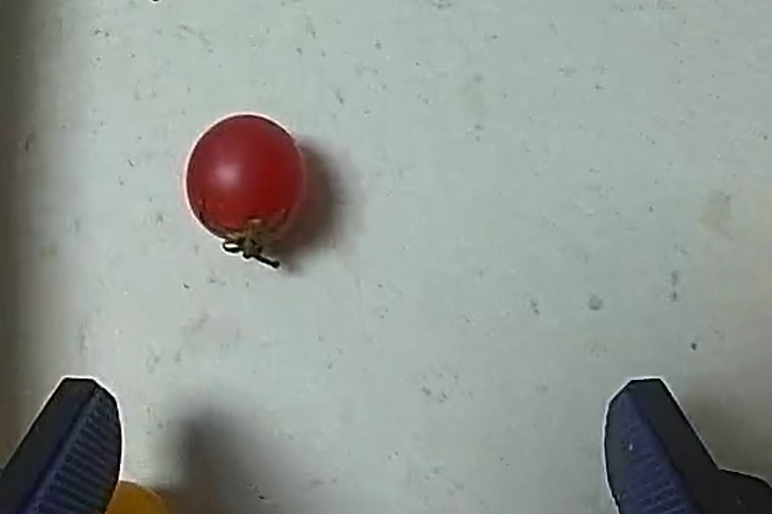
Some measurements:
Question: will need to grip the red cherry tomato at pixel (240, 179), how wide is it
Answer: Measured across, the red cherry tomato at pixel (240, 179) comes to 0.019 metres.

